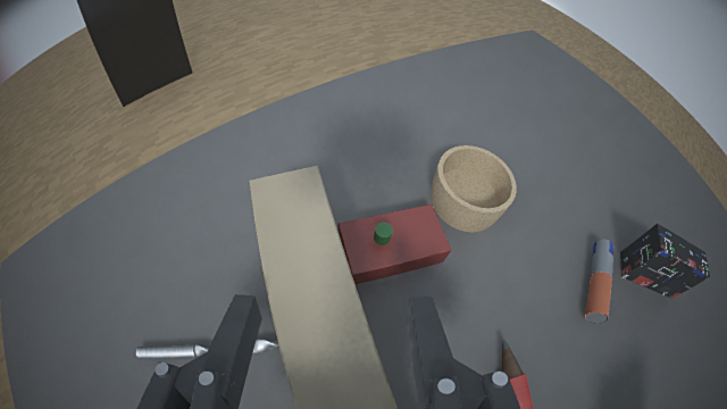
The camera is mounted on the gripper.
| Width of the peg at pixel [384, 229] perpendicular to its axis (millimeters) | 10 |
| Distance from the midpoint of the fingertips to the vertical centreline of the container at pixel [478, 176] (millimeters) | 138 |
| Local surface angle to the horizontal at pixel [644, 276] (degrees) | 90 |
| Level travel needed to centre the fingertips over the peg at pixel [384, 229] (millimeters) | 64 |
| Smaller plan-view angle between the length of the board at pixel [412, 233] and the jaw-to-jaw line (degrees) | 15 |
